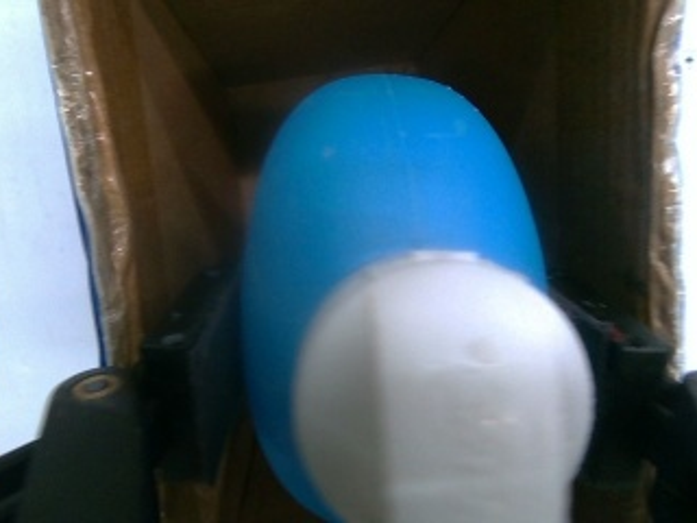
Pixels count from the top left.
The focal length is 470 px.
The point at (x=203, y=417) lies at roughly 70 mm from the camera.
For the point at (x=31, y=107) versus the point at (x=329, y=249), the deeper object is the point at (x=31, y=107).
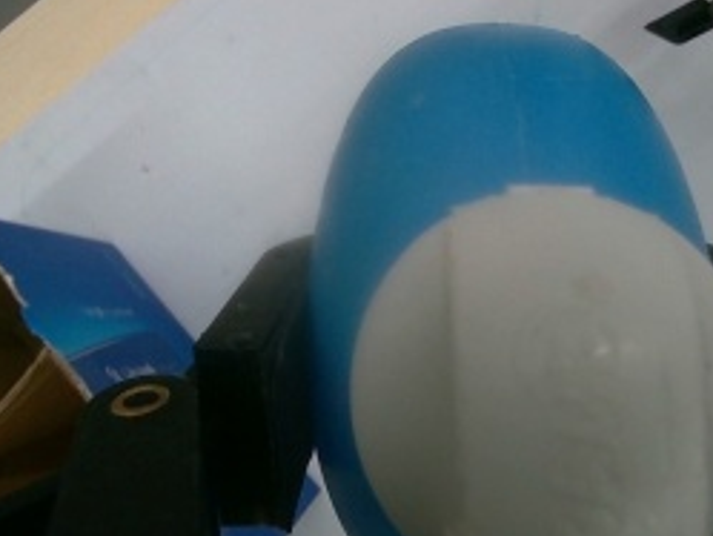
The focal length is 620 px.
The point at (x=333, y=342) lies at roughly 80 mm from the camera.
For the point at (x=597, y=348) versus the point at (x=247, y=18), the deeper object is the point at (x=247, y=18).
